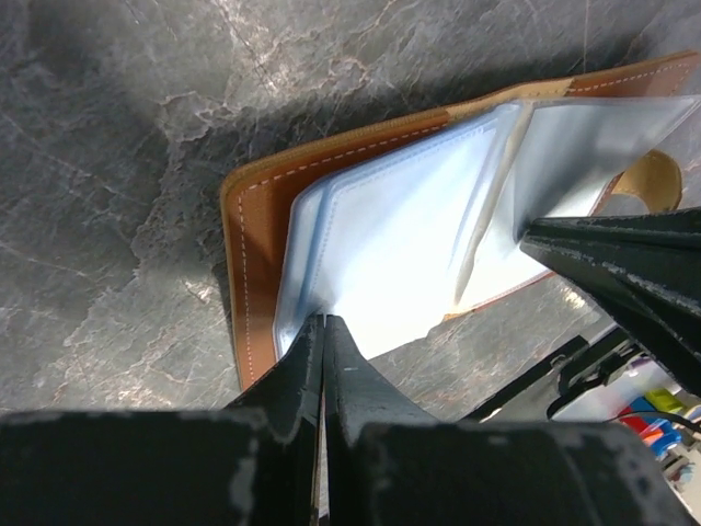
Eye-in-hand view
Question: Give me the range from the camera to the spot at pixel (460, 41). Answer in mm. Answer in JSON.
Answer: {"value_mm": 115}

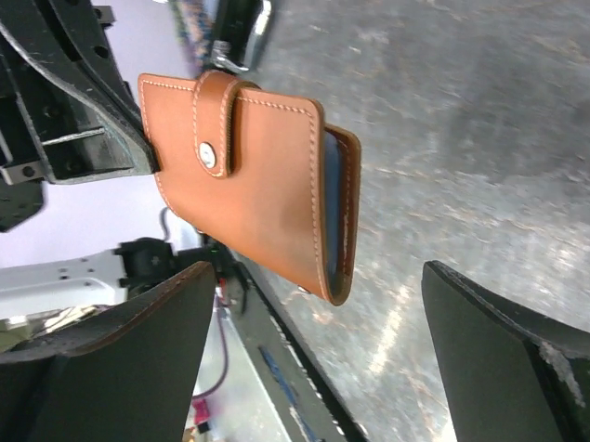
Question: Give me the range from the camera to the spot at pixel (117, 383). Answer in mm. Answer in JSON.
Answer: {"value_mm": 82}

